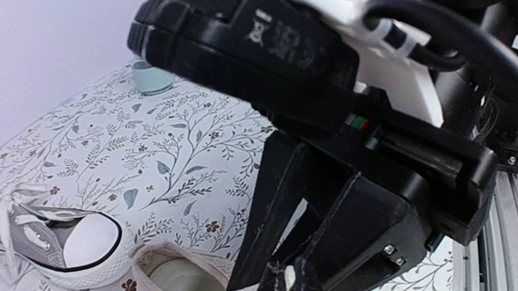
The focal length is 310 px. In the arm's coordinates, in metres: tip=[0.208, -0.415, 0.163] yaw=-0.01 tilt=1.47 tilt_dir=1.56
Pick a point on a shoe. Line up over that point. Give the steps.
Shoe: at (79, 248)
Going straight down, the gripper lands: below the image
Error right in the image: about -0.184 m
Error up in the image: about 0.068 m
Image right, in the arm's axes = (cos(yaw), sin(yaw)) = (cos(-0.01), sin(-0.01)) = (1.000, -0.010)
Image up, in the arm's axes = (-sin(yaw), cos(yaw)) = (0.010, 1.000)
Move = error right * image right + error up * image up = -0.184 * (1.000, -0.010) + 0.068 * (0.010, 1.000) = (-0.183, 0.070) m
New position = tip + move = (0.208, -0.415) + (-0.183, 0.070) = (0.025, -0.345) m
Length of the move = sqrt((-0.183)^2 + 0.070^2) = 0.196 m
Lined up before moving (within 0.02 m)? 0.196 >= 0.02, so no
